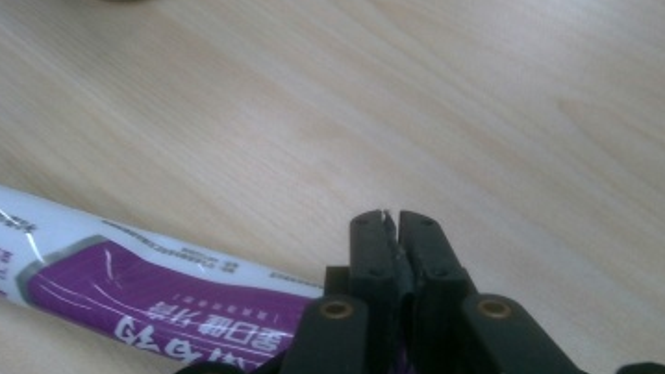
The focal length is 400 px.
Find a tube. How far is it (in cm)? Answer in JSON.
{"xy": [149, 300], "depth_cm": 12.4}
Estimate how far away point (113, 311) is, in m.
0.122
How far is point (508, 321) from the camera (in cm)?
6.7
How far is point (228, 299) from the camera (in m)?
0.126
